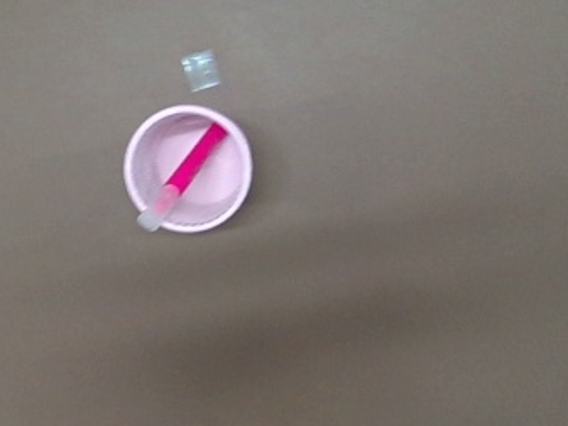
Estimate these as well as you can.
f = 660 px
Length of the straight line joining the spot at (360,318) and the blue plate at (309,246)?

No blue plate in view, so I can't say.

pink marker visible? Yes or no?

Yes

